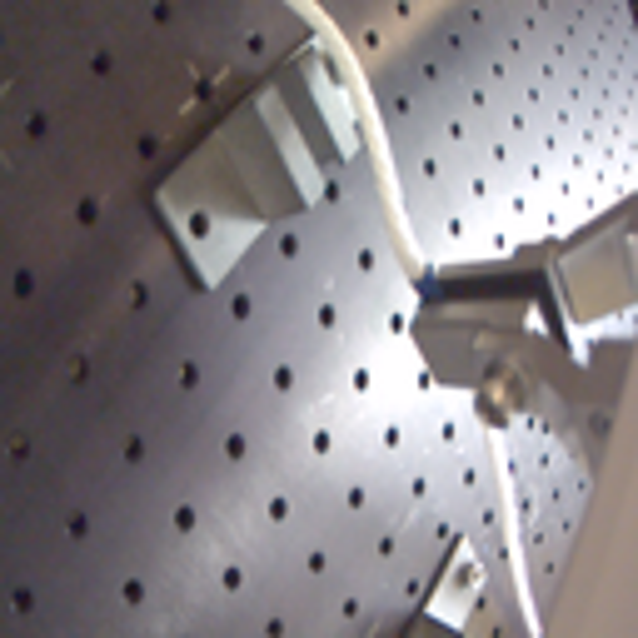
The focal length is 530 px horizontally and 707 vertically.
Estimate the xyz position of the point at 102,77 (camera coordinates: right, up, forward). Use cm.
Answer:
(-6.3, 5.3, 13.5)

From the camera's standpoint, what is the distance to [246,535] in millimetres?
163

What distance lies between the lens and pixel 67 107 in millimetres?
129

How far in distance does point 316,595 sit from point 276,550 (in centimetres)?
2.3

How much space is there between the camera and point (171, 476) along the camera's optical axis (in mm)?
149

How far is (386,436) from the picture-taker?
20.7 centimetres

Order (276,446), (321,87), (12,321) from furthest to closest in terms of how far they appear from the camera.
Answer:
(276,446) → (321,87) → (12,321)

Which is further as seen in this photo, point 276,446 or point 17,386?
point 276,446

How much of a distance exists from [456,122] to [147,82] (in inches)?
5.39

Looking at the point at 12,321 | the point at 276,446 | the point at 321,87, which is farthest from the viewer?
the point at 276,446

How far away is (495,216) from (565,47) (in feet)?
0.410

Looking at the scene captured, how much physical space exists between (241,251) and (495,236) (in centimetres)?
14.0

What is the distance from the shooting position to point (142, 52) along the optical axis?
14.1cm

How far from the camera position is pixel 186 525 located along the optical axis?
154mm

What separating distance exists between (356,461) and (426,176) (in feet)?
0.298

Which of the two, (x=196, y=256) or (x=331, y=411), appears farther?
(x=331, y=411)

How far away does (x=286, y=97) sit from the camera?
15.3 cm

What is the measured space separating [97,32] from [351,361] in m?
0.118

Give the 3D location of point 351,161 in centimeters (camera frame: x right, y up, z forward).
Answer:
(1.0, 4.4, 18.7)

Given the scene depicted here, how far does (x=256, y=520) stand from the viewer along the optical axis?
0.541 ft

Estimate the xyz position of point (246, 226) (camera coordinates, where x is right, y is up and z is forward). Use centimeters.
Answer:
(-2.4, 2.2, 15.9)

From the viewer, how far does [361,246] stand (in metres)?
0.190
